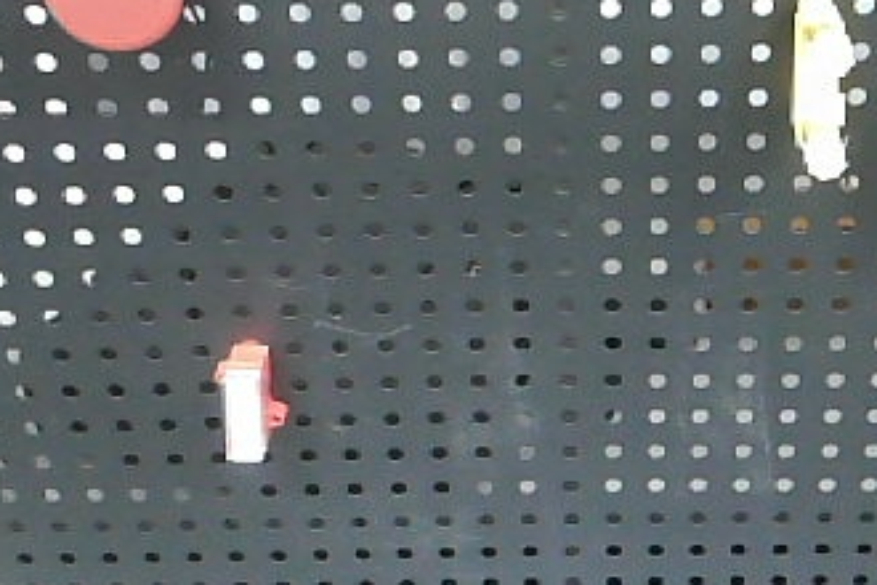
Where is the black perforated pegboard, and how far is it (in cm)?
(389, 110), 41.6 cm
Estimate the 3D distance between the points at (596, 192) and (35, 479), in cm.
23.9
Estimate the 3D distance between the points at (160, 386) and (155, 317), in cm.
2.9
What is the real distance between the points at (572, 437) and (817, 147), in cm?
15.9
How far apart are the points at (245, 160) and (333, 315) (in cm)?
6.5
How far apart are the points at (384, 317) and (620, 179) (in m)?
0.097
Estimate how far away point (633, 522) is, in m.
0.494
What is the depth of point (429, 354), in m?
0.460
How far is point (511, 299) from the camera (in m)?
0.451
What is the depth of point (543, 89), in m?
0.416
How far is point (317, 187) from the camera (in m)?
0.428
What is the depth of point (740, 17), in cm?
40.7
